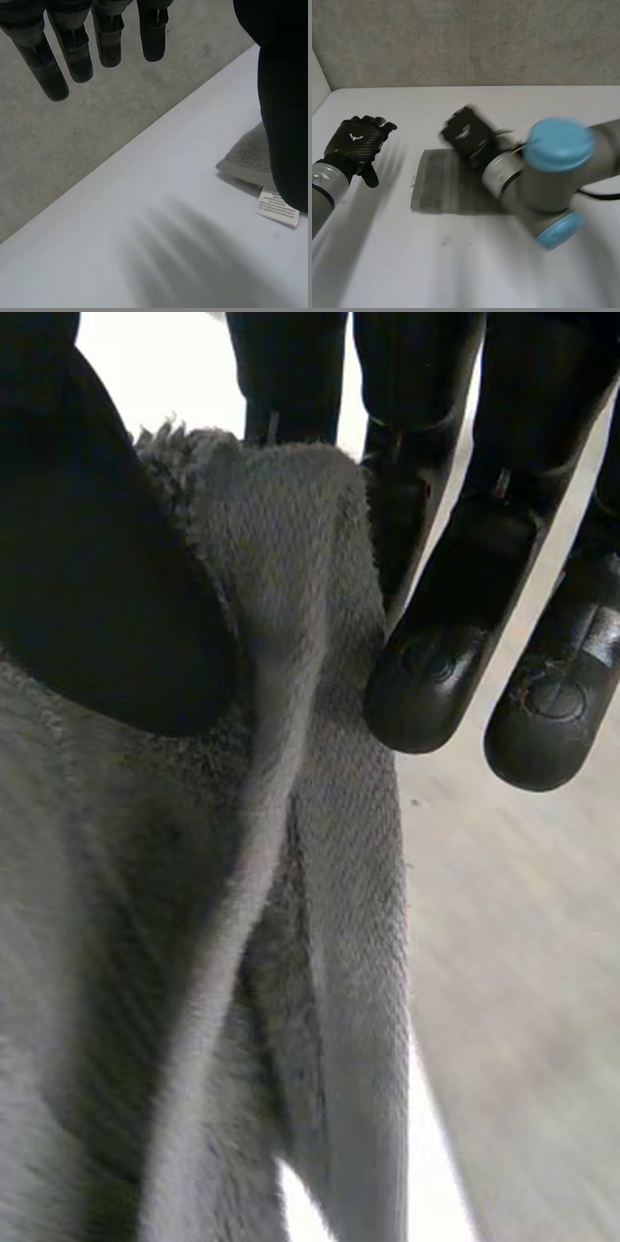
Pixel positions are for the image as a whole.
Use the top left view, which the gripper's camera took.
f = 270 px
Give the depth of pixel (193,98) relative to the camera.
Around 0.682 m.
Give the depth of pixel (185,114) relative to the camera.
Around 0.614 m.
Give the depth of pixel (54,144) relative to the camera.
Around 0.633 m.
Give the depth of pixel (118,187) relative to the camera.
Around 0.484 m.
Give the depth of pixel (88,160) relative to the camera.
Around 0.669 m.
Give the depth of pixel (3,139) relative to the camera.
Around 0.594 m.
